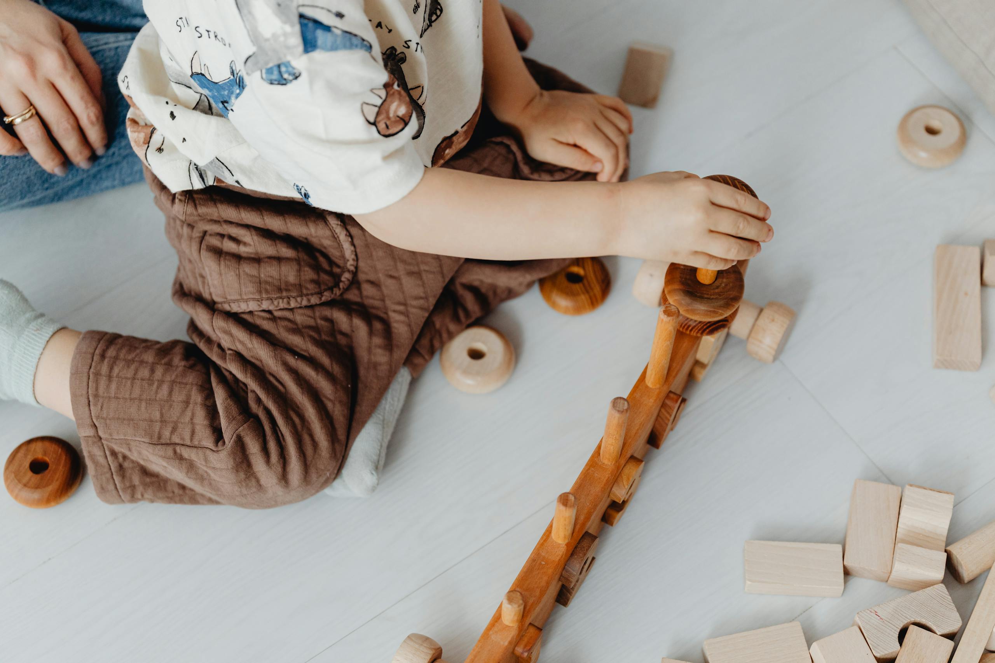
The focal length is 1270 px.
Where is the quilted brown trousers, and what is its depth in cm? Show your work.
Pixel: (281, 341)
Opposite edges: (91, 468), (584, 91)
Size in pixels = √((584 - 91)² + (468 - 91)²) = 621 px
Real size ≈ 42.6 cm
Distance from the camera = focal length × real size / size in pixels = 1270 × 42.6 / 621 = 87.1 cm
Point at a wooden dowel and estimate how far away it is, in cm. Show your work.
Pixel: (662, 346)
Opposite edges: (653, 388), (672, 304)
Size in pixels = √((672 - 653)² + (388 - 304)²) = 86 px
Real size ≈ 5.4 cm
Distance from the camera = focal length × real size / size in pixels = 1270 × 5.4 / 86 = 79.7 cm
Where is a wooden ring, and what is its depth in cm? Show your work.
Pixel: (702, 293)
Opposite edges: (664, 287), (742, 297)
Size in pixels = √((742 - 664)² + (297 - 287)²) = 79 px
Real size ≈ 4.9 cm
Distance from the camera = focal length × real size / size in pixels = 1270 × 4.9 / 79 = 78.8 cm
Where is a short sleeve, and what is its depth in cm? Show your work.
Pixel: (334, 119)
Opposite edges: (301, 16), (390, 203)
Size in pixels = √((390 - 301)² + (203 - 16)²) = 207 px
Real size ≈ 11.8 cm
Distance from the camera = focal length × real size / size in pixels = 1270 × 11.8 / 207 = 72.4 cm
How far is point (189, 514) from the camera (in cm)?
90.9
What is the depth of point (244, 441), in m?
0.850
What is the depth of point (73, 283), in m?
0.989
